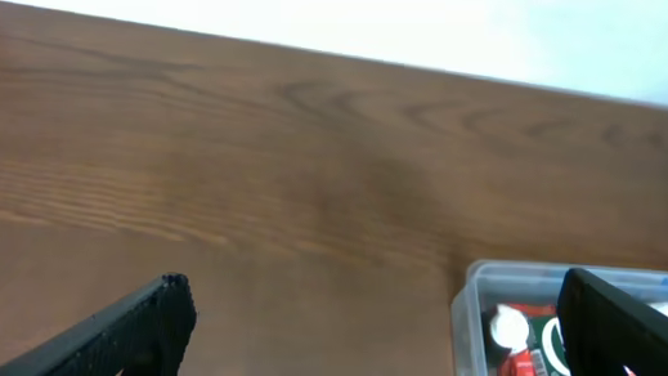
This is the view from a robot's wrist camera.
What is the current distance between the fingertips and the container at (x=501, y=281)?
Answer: Approximately 39.6 centimeters
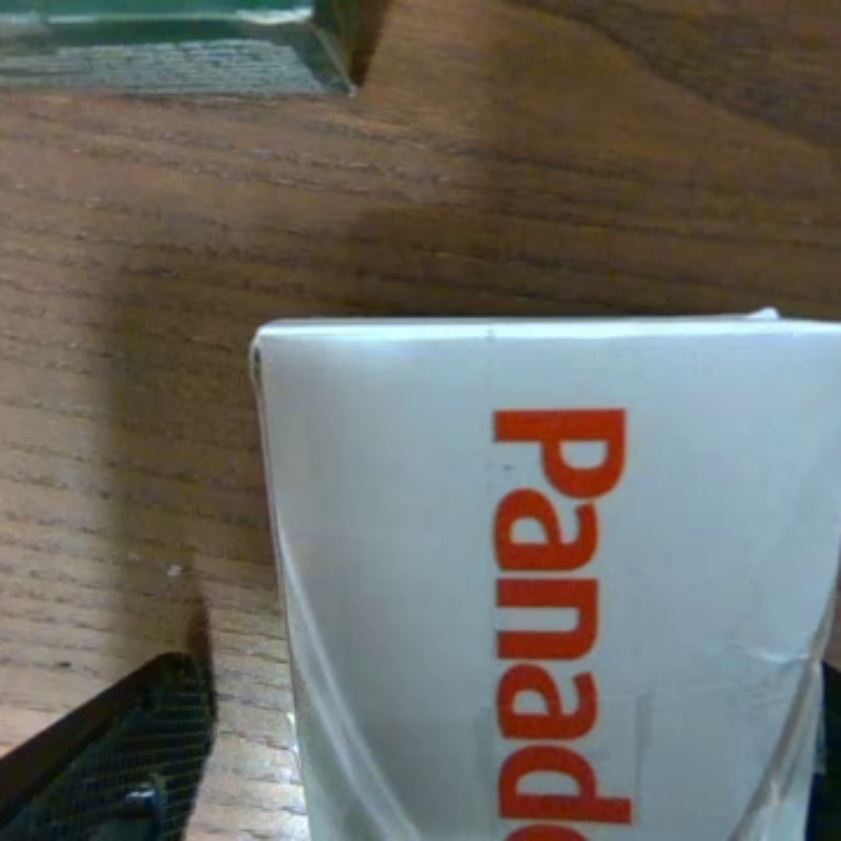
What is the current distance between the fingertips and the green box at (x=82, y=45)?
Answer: Approximately 7.9 centimeters
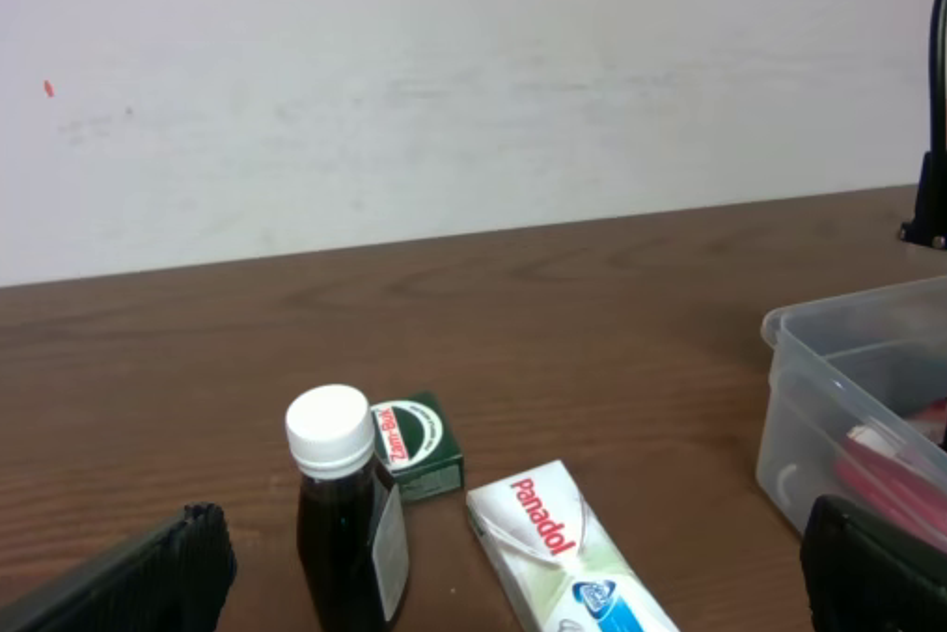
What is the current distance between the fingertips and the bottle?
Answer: Approximately 14.3 centimeters
